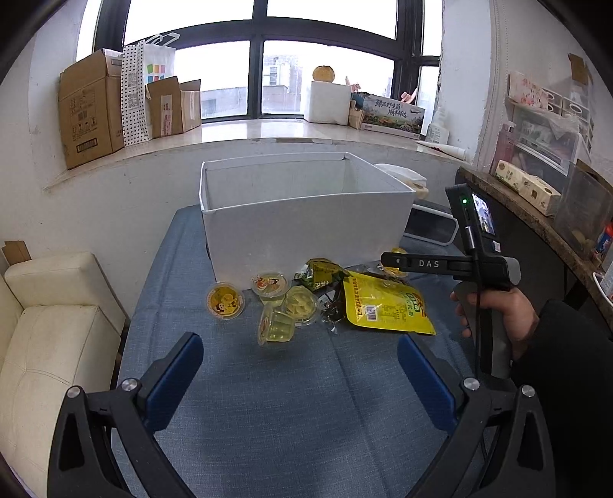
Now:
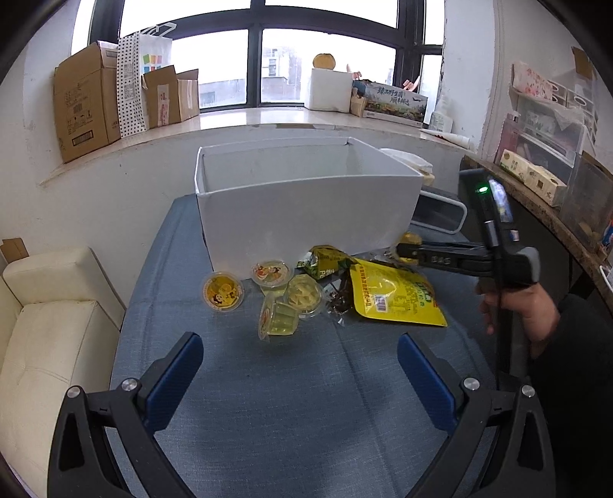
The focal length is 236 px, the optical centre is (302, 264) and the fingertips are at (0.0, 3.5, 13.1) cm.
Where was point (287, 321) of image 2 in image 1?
[284, 329]
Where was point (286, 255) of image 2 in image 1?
[284, 267]
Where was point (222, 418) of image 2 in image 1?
[223, 417]
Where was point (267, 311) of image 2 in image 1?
[266, 319]
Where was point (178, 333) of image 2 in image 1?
[180, 335]
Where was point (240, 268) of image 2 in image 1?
[240, 279]
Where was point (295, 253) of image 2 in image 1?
[293, 265]
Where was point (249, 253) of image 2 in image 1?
[249, 265]
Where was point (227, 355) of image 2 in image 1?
[229, 360]
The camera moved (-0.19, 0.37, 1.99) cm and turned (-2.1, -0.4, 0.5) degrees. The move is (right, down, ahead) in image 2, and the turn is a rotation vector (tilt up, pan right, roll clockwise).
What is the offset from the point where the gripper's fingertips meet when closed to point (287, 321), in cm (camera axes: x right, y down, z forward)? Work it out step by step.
Match in image 1: (284, 329)
Lens distortion: small
Corrected for the turn = (284, 329) rotated by (2.1, 0.4, -0.5) degrees = (286, 320)
Parallax in x = 286 - 287 = -1 px, too small to triangulate
Depth by eye ≈ 21.7 cm
Right of the camera ≈ -1.4 cm
Down from the camera ≈ 5.4 cm
From the fingertips = (right, down, depth) - fingertips = (-1.4, 5.4, 21.7) - (0.0, 3.5, 13.1) = (-1.4, 1.9, 8.6) cm
If I closed now, would that point be between the fingertips? no
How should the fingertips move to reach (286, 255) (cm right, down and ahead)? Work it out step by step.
Match in image 1: (284, 267)
Lens distortion: small
Corrected for the turn = (284, 267) rotated by (2.1, 0.4, -0.5) degrees = (286, 258)
Parallax in y = 258 - 255 = 3 px, too small to triangulate
Depth by eye ≈ 27.8 cm
Right of the camera = (x - centre x) * depth / focal length = (286 - 302) * 27.8 / 236 = -1.9 cm
Down from the camera = (y - centre y) * depth / focal length = (255 - 264) * 27.8 / 236 = -1.1 cm
From the fingertips = (right, down, depth) - fingertips = (-1.9, -1.1, 27.8) - (0.0, 3.5, 13.1) = (-1.9, -4.6, 14.7) cm
If I closed now, would that point be between the fingertips? no
